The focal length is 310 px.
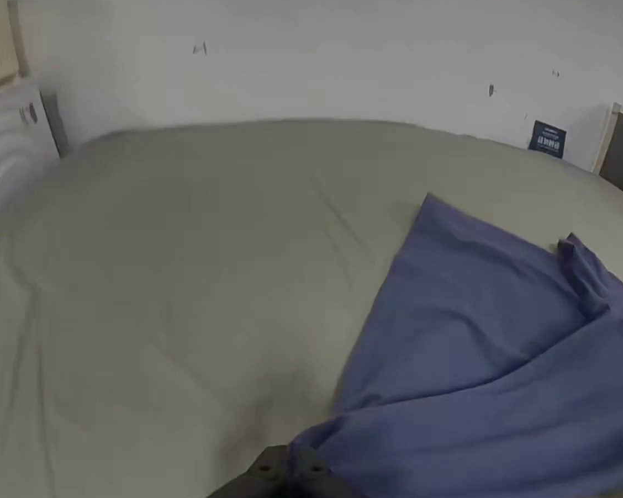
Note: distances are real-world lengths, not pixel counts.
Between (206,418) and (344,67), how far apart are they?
1054mm

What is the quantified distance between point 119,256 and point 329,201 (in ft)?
0.980

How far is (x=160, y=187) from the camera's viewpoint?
0.514 meters

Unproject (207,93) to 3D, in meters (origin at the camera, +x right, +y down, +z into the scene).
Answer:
(-0.338, -0.552, 0.976)

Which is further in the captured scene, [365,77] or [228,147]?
[365,77]

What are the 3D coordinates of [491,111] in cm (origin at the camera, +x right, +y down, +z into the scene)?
(65.2, -53.8, 98.7)

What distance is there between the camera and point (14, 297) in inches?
11.43

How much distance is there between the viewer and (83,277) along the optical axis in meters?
0.319

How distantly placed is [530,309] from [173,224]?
0.457 metres

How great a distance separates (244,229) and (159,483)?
11.92 inches

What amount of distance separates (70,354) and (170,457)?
0.157 meters

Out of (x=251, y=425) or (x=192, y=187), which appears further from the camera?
(x=192, y=187)

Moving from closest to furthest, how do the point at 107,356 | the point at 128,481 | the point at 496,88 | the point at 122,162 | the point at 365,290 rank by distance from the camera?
1. the point at 128,481
2. the point at 107,356
3. the point at 365,290
4. the point at 122,162
5. the point at 496,88

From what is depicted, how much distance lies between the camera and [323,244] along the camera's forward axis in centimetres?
37.0

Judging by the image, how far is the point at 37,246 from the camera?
385mm

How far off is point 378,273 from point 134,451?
0.285 m

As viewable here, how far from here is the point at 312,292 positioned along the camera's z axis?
0.305 meters

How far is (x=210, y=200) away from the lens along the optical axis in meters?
0.461

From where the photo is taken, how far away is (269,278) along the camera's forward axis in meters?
0.320

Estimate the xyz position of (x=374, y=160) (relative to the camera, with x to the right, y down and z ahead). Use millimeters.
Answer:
(128, -185, 633)

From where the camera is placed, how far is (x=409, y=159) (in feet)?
2.176

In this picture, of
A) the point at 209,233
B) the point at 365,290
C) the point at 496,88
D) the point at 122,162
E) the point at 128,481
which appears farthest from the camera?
the point at 496,88

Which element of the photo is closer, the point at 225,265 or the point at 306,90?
the point at 225,265
